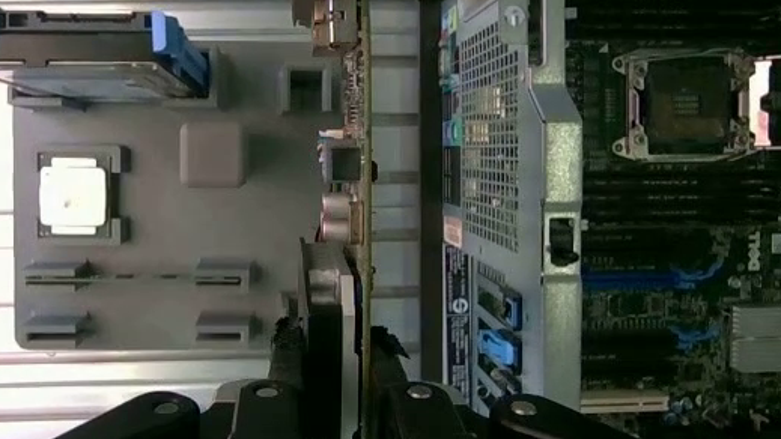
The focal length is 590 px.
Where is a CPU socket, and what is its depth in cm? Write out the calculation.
Location: (688, 96)
Endpoints: (626, 105), (748, 105)
Size in pixels = 748 - 626 = 122 px
Real size ~ 8.2 cm
Distance from the camera = focal length * real size / size in pixels = 590 * 8.2 / 122 = 39.7 cm
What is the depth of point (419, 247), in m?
0.397
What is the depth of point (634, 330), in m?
0.398
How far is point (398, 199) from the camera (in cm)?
41.0
